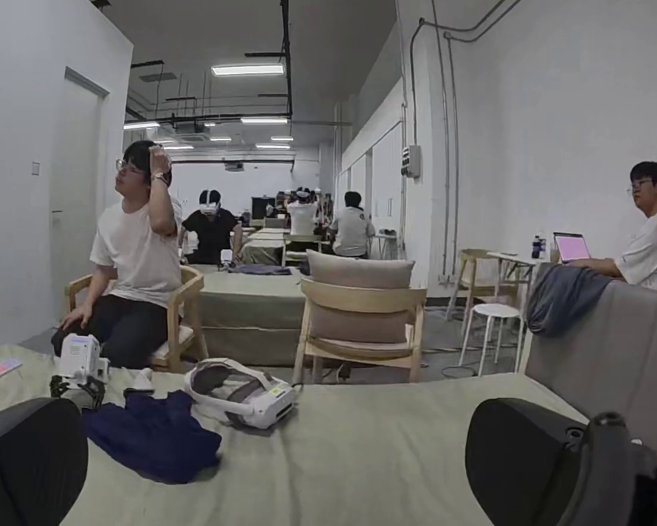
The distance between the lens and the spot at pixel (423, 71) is 139 inches.
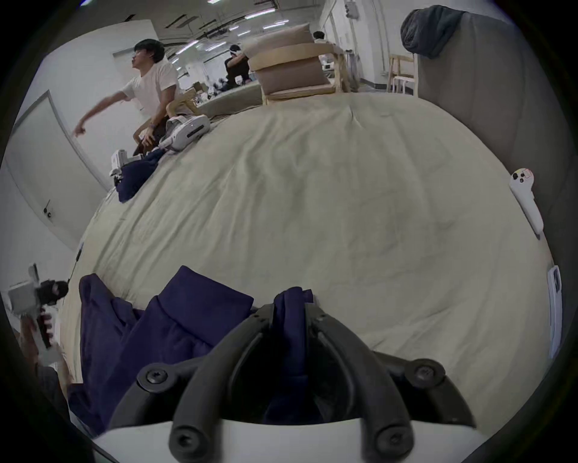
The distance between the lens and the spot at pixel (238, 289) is 6 inches.
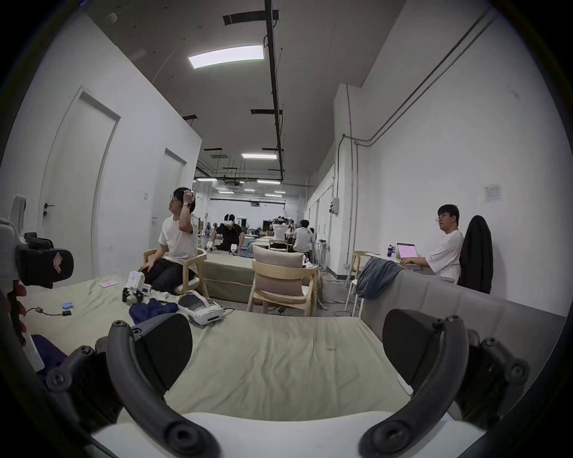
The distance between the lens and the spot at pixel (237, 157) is 342 inches.
